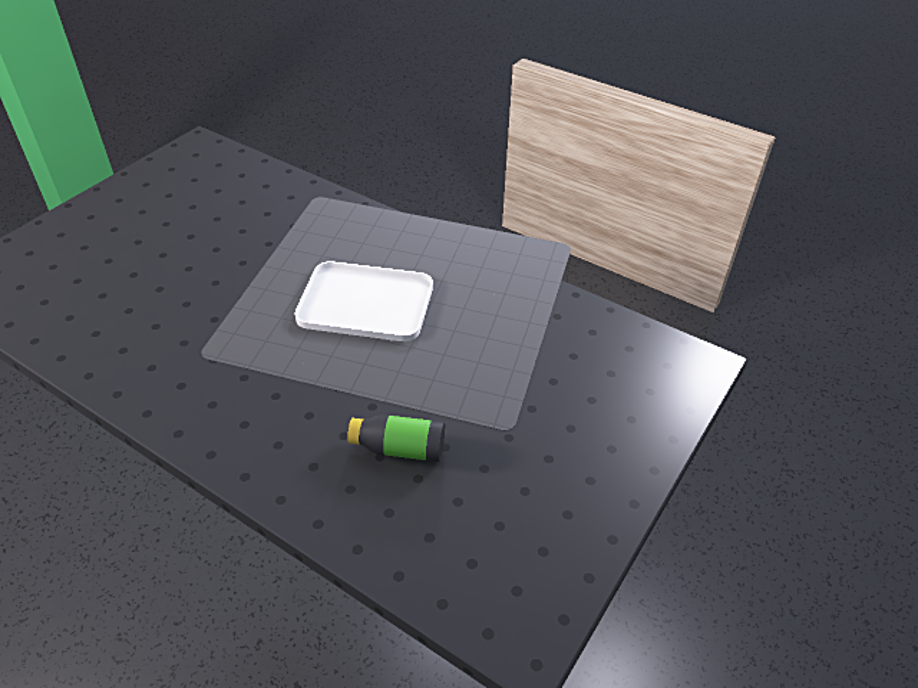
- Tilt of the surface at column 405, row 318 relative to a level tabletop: 0°
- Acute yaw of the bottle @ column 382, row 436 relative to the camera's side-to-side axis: 8°
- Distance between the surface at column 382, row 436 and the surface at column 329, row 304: 11 in
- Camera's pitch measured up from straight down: 45°
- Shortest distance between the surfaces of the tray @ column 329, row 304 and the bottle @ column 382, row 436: 6 in
